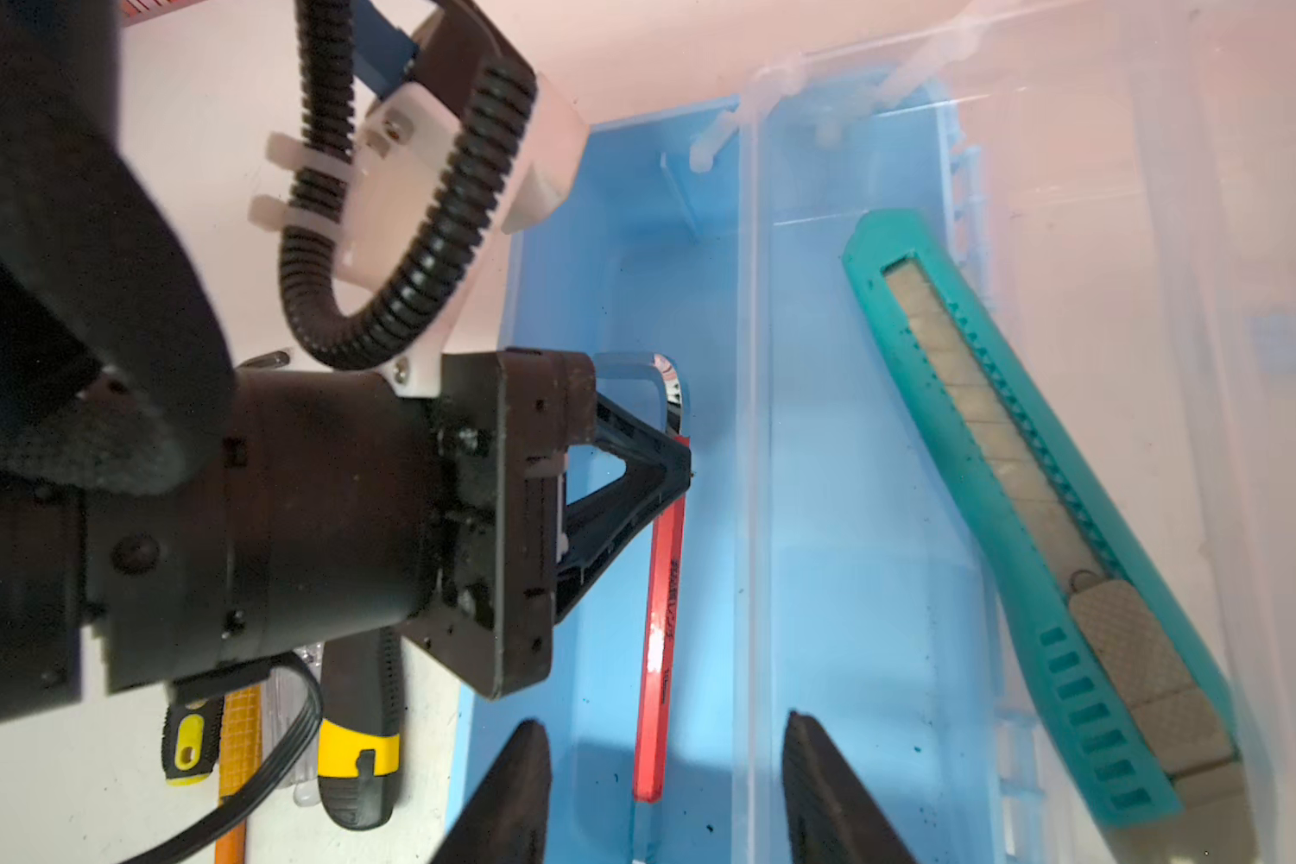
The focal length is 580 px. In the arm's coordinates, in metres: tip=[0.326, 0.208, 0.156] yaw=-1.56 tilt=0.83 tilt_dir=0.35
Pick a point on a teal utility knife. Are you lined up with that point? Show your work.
Teal utility knife: pixel (1129, 689)
Spot straight below the gripper: (778, 670)
Error right in the image ≈ 0.085 m
Error up in the image ≈ 0.005 m, after correcting for the viewing angle (in raw pixels, the point is below the landing spot)
Image right, in the arm's axes = (cos(yaw), sin(yaw)) = (cos(-1.56), sin(-1.56)) = (0.011, -1.000)
Image up, in the arm's axes = (-sin(yaw), cos(yaw)) = (1.000, 0.011)
Move = error right × image right + error up × image up = 0.085 × (0.011, -1.000) + 0.005 × (1.000, 0.011) = (0.006, -0.085) m
Target = tip + move = (0.326, 0.208) + (0.006, -0.085) = (0.332, 0.123) m
Distance to move = √(0.006² + (-0.085)²) = 0.085 m
Lined up (within 0.02 m)? 0.085 ≥ 0.02, so no
